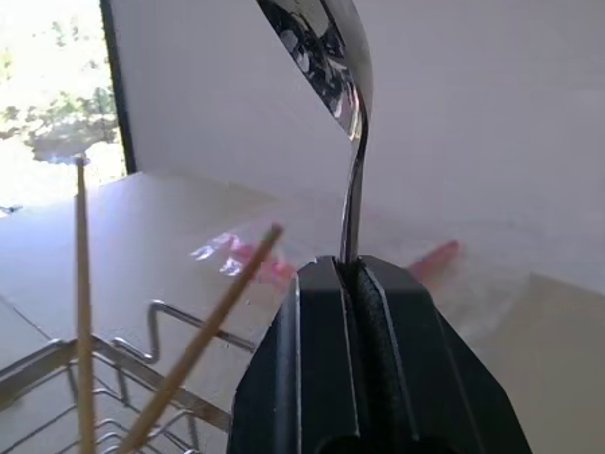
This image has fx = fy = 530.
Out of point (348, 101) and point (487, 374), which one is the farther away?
I think point (348, 101).

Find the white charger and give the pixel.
I don't see the white charger anywhere in the frame.

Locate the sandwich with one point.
I can't find the sandwich in this picture.

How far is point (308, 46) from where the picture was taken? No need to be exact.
The camera is 111 millimeters from point (308, 46).

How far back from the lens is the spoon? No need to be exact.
Its depth is about 106 millimeters.

